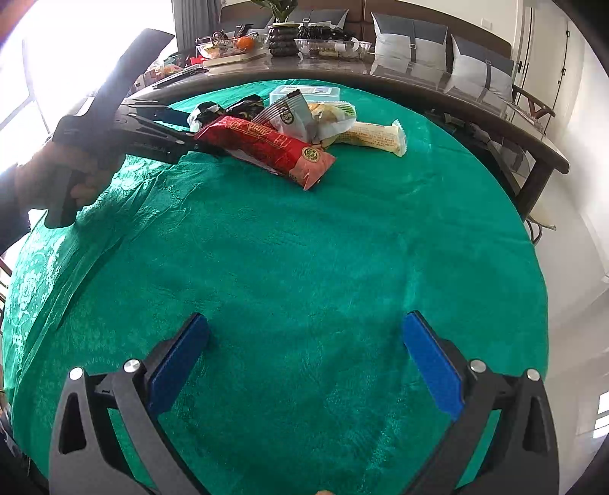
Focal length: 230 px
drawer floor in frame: no
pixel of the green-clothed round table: (304,266)
